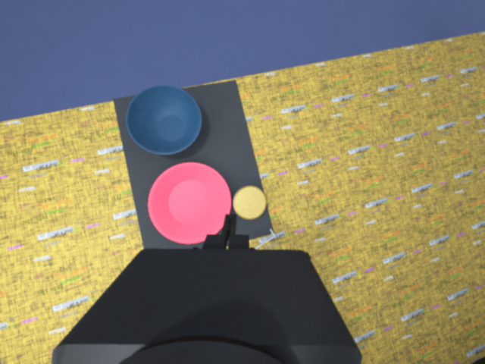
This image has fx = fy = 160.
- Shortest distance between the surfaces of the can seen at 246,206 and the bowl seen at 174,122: 15.8 cm
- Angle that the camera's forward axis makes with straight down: 8 deg
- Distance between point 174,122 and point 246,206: 29.1 cm
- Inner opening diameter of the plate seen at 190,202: 19.4 cm
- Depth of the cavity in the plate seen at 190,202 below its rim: 1.4 cm
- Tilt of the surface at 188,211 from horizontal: 0 deg
